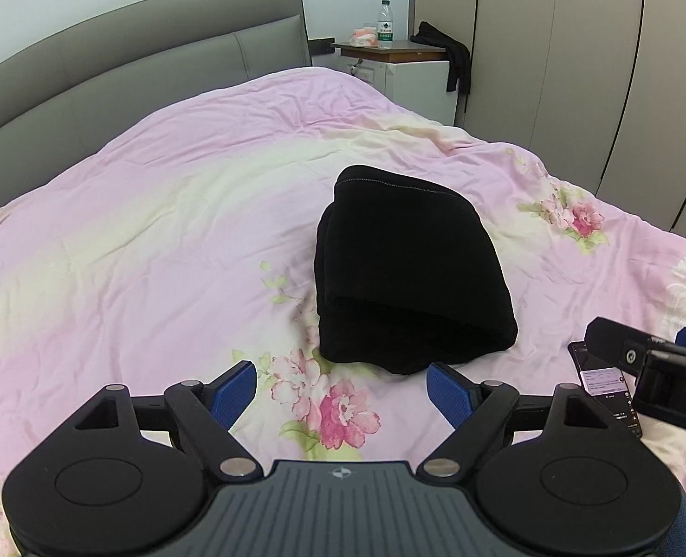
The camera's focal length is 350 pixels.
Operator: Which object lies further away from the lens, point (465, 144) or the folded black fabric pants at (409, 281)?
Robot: point (465, 144)
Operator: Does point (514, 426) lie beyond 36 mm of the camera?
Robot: yes
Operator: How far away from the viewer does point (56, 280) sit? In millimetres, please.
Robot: 457
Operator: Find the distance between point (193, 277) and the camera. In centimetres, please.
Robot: 46.8
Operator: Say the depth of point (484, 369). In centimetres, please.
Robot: 36.6
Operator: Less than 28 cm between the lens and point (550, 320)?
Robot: no
